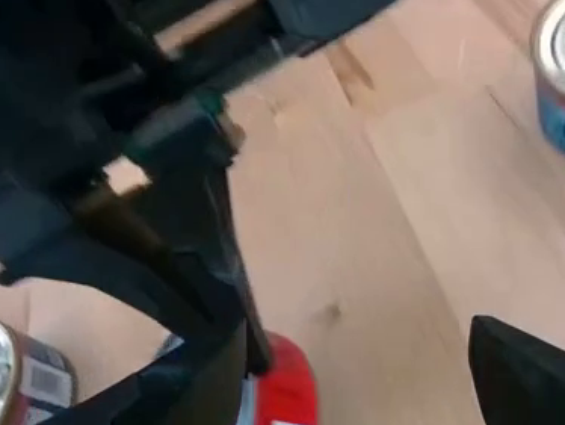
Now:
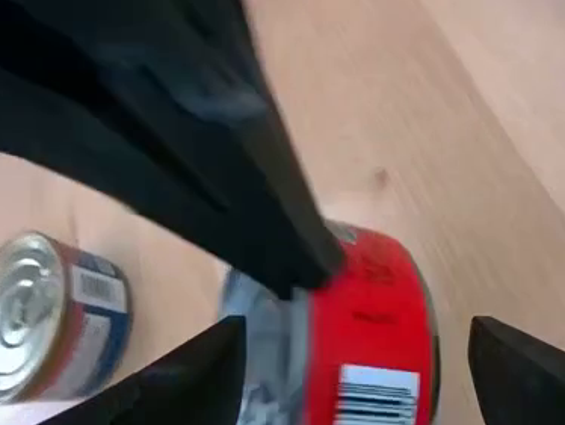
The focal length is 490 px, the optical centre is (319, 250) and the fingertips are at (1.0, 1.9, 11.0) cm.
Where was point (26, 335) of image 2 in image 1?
out of view
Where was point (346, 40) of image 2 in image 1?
[315, 184]
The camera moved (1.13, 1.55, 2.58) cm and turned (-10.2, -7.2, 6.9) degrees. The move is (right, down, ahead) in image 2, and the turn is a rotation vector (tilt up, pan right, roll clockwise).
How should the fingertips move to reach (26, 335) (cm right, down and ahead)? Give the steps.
Same point in image 1: out of view, so can't triangulate
Estimated depth ≈ 23.1 cm
Right of the camera = (x - centre x) × depth / focal length = (26 - 319) × 23.1 / 490 = -13.8 cm
Down from the camera = (y - centre y) × depth / focal length = (335 - 250) × 23.1 / 490 = 4.0 cm
From the fingertips = (right, down, depth) - fingertips = (-13.8, 4.0, 23.1) - (1.0, 1.9, 11.0) = (-14.8, 2.1, 12.1) cm
Would the fingertips close on that exact spot? no
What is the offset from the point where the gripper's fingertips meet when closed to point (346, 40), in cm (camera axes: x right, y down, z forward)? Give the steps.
Same point in image 1: (315, 184)
Lens distortion: small
With the camera's turn undone = (315, 184) rotated by (10.2, 7.2, -6.9) degrees = (364, 89)
Disparity in y = 89 - 40 = 49 px
Pixels from centre = 89 - 250 = -161 px
Depth = (focal length × move down - pixels from centre × move ahead) / disparity = (490 × 1.55 - (-161) × 2.58) / 49 = (759.5 - (-415.38)) / 49 = 1174.88 / 49 = 24.0 cm
Right of the camera = (x - centre x) × depth / focal length = (346 - 319) × 24.0 / 490 = 1.3 cm
Down from the camera = (y - centre y) × depth / focal length = (40 - 250) × 24.0 / 490 = -10.3 cm
From the fingertips = (right, down, depth) - fingertips = (1.3, -10.3, 24.0) - (1.0, 1.9, 11.0) = (0.3, -12.2, 13.0) cm
Would the fingertips close on that exact spot? no
